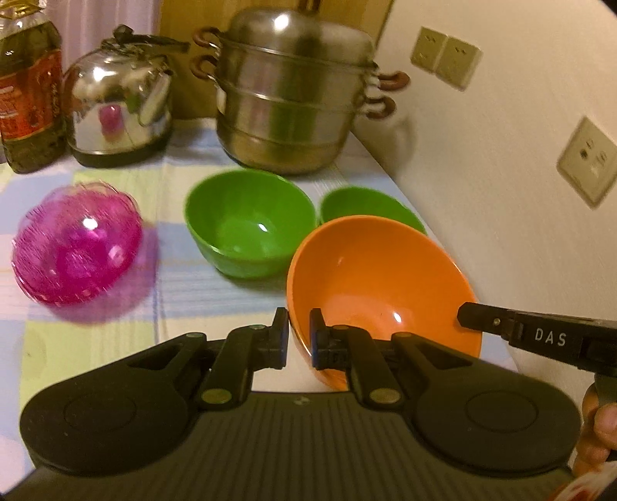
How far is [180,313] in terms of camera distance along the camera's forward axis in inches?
11.55

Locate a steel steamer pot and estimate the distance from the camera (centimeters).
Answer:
[289,108], 40.3 centimeters

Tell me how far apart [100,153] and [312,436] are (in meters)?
0.533

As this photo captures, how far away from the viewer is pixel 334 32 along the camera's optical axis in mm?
344

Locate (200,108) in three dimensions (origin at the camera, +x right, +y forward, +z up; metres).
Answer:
(-0.235, 0.589, 0.316)

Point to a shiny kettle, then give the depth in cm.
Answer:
(115, 108), 36.6 cm

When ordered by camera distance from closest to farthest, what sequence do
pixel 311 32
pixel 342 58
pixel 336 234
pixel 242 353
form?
pixel 242 353 < pixel 336 234 < pixel 311 32 < pixel 342 58

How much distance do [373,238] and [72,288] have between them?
0.320 m

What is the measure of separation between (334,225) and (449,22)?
1.709ft

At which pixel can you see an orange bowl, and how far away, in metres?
[378,278], 0.241 metres

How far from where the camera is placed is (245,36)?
0.348 meters

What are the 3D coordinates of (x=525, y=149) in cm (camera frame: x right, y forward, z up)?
(33.5, 31.3, 14.1)

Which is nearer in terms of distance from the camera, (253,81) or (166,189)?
(253,81)

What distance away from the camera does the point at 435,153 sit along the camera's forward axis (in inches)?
19.40

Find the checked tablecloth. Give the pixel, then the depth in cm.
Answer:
(192, 292), 31.6 cm

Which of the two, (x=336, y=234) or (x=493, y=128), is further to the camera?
(x=493, y=128)

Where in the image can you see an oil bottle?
[30, 96]

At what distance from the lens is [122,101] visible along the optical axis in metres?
0.364

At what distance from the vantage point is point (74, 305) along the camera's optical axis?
255 millimetres

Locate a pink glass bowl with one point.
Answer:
(77, 242)

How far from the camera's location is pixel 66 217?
0.298 metres

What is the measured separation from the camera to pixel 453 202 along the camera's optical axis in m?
0.467

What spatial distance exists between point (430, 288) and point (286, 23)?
0.398 m
